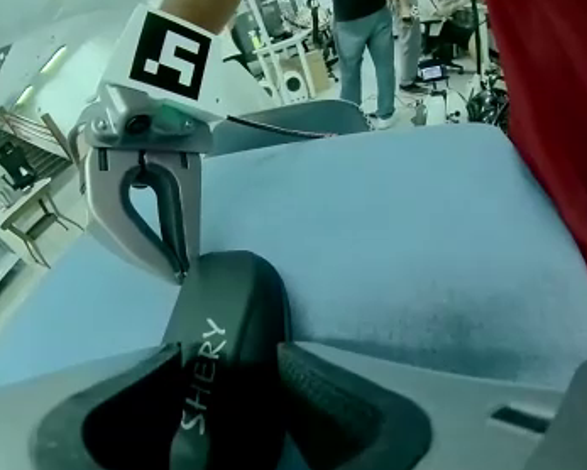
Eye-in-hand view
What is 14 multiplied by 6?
84
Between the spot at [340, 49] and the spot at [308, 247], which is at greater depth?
Probably the spot at [340, 49].
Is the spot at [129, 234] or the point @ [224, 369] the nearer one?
That would be the point @ [224, 369].
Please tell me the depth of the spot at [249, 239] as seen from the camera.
24.2 centimeters from the camera.
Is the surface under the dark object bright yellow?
No, the surface is blue.
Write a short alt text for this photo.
Grippers at a dark lettered object
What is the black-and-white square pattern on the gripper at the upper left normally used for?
It is a marker that lets a camera track position and orientation.
